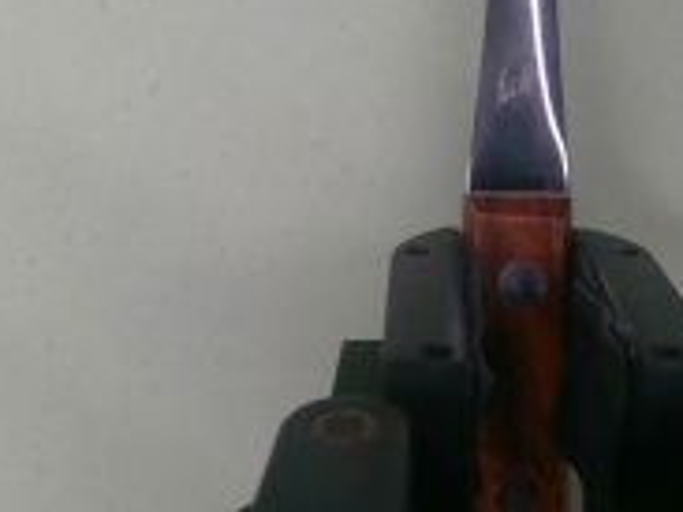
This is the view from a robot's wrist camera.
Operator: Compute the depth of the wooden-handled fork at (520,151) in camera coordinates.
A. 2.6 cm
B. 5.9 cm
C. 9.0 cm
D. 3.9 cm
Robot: C. 9.0 cm
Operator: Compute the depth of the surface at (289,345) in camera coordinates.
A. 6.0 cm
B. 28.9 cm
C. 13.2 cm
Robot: C. 13.2 cm
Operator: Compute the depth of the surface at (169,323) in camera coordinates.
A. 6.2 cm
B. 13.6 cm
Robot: B. 13.6 cm
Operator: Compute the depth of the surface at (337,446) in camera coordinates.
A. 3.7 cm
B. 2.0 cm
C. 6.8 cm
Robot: C. 6.8 cm
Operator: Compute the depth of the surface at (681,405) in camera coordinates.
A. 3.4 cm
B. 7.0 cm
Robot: B. 7.0 cm
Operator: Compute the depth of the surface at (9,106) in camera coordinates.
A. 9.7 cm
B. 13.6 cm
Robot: B. 13.6 cm
